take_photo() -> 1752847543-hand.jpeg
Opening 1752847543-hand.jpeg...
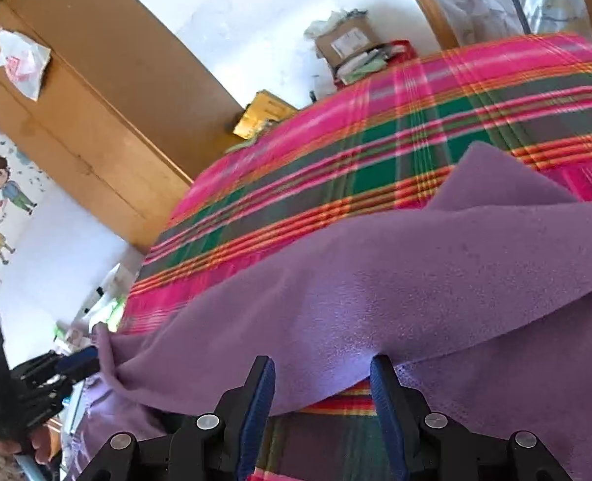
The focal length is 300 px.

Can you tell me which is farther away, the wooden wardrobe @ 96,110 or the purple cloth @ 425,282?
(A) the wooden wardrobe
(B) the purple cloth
(A)
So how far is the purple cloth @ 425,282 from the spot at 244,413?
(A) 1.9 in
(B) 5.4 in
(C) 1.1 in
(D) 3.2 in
(D)
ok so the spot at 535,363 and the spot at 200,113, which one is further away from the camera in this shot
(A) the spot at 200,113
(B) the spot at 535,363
(A)
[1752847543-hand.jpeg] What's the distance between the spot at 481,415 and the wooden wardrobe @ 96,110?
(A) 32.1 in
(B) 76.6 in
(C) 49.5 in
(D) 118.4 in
(C)
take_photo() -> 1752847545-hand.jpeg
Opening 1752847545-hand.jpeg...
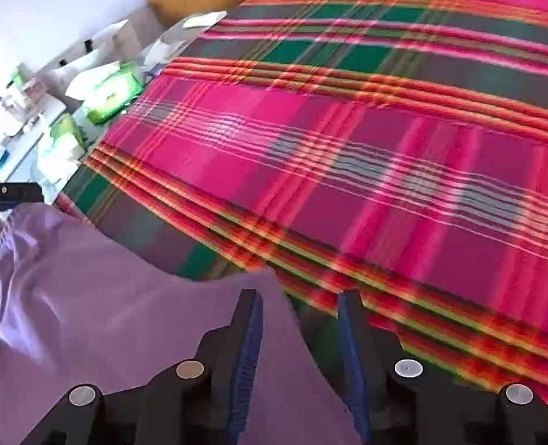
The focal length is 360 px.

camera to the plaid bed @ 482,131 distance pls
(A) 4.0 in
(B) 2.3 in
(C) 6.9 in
(C)
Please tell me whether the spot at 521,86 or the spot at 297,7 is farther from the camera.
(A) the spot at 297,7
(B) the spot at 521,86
(A)
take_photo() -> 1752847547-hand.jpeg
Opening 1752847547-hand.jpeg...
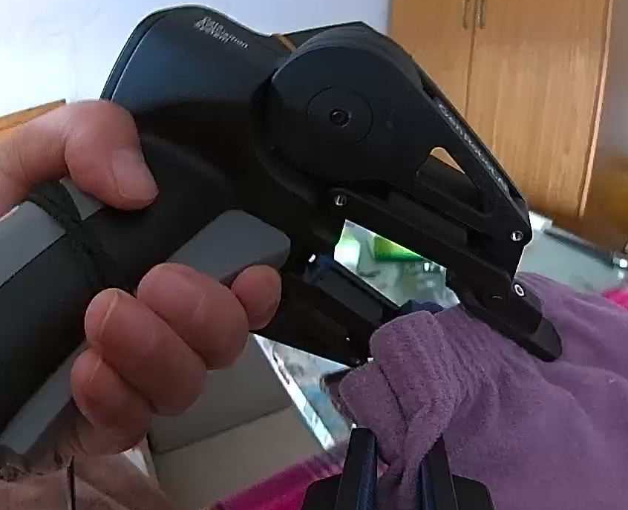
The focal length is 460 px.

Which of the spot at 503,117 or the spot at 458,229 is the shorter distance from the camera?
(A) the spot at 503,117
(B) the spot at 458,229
(B)
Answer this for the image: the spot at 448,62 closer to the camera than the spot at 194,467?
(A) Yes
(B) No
(B)
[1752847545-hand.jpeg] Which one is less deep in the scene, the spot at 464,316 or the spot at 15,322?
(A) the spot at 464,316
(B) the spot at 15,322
(A)
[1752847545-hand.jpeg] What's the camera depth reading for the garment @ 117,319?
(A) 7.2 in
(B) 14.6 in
(A)
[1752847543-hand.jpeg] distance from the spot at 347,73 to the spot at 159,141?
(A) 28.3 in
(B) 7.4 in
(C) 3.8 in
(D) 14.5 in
(A)
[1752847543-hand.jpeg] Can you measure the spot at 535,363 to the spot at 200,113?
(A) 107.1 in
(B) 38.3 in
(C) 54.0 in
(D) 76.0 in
(C)
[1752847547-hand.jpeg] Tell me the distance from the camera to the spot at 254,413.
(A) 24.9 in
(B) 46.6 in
(B)
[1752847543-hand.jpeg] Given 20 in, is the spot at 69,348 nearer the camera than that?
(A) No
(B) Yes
(A)
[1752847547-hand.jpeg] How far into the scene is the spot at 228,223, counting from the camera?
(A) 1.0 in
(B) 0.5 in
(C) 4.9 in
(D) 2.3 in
(C)
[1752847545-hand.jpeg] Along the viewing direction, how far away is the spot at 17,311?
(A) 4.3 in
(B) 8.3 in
(B)
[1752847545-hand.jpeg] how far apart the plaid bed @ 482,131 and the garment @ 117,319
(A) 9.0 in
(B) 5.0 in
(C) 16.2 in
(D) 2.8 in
(A)
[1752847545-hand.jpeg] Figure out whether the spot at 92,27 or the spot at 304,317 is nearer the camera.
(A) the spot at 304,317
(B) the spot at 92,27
(A)
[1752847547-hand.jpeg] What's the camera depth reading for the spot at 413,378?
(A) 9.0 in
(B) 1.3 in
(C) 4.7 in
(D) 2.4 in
(C)
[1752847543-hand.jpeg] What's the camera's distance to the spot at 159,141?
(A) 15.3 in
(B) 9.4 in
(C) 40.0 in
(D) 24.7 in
(C)
